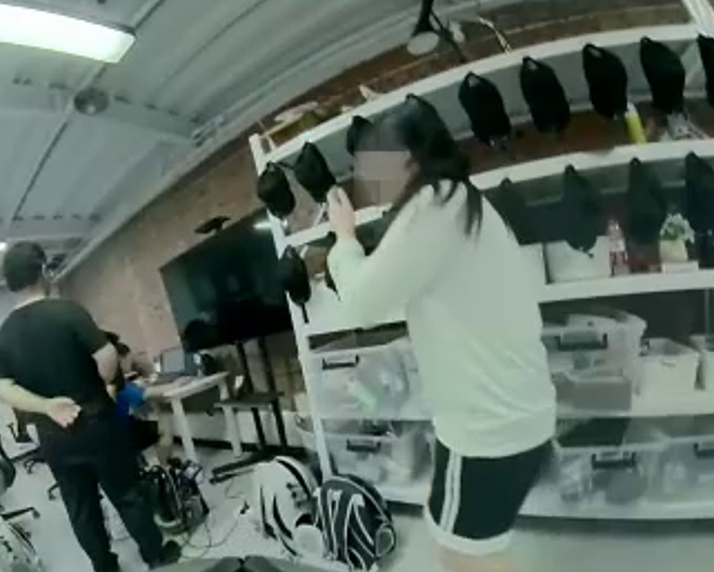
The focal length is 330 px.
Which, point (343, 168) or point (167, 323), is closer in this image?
point (343, 168)

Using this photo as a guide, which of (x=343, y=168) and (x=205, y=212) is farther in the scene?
(x=205, y=212)

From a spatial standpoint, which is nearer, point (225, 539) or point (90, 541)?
point (90, 541)

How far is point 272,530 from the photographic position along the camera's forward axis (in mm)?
1316

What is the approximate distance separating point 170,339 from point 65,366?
2.025m

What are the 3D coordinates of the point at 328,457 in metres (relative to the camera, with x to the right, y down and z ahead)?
(-0.108, 0.832, 1.522)

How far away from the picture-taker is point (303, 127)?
5.137 feet

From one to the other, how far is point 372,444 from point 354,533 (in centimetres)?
41.5

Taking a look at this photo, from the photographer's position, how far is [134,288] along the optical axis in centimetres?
303.3

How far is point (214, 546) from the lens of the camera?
1.232 meters

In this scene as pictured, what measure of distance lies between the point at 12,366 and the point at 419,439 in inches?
71.29

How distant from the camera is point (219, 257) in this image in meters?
2.012

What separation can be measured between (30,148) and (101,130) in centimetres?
56.7

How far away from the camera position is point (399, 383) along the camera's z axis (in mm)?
1355

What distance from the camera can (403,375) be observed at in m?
1.351

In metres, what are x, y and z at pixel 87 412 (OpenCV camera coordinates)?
(-1.047, 0.451, 0.970)

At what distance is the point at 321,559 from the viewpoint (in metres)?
1.139
